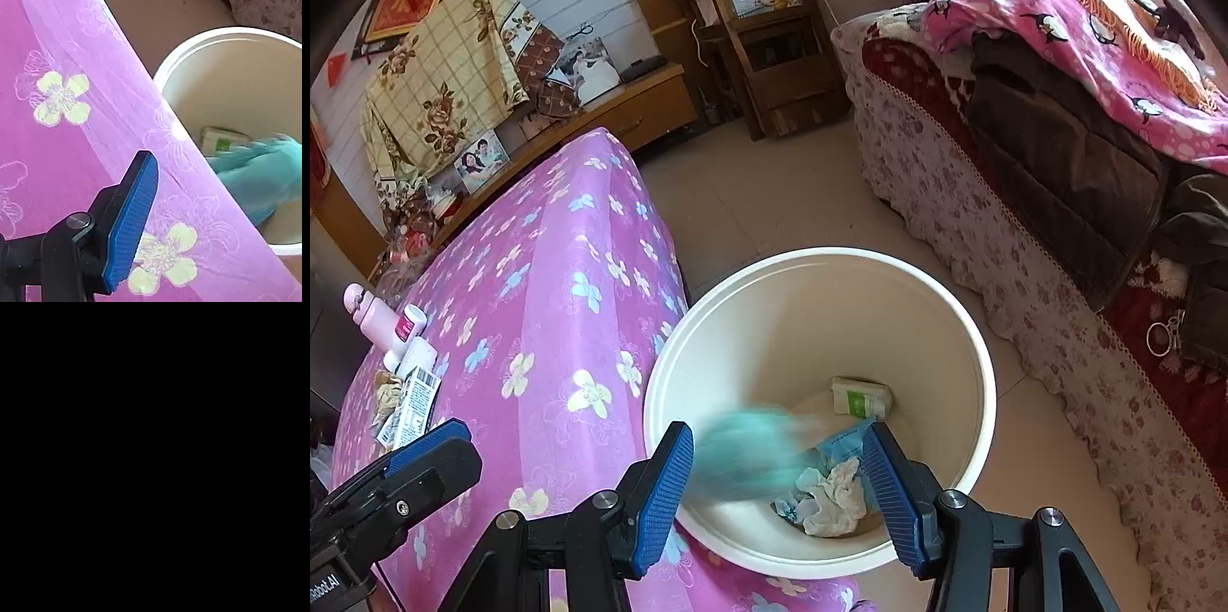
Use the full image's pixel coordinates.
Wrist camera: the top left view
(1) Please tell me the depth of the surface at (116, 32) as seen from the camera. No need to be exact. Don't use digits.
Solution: nine inches
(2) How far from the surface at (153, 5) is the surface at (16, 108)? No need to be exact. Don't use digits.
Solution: thirty inches
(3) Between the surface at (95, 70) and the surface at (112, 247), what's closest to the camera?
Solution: the surface at (112, 247)
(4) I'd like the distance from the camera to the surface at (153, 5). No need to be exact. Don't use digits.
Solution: thirty-three inches
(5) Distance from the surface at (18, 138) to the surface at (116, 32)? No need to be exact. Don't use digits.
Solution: four inches
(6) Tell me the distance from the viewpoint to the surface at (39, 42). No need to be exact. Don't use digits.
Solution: eight inches
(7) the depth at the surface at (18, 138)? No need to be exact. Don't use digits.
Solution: seven inches
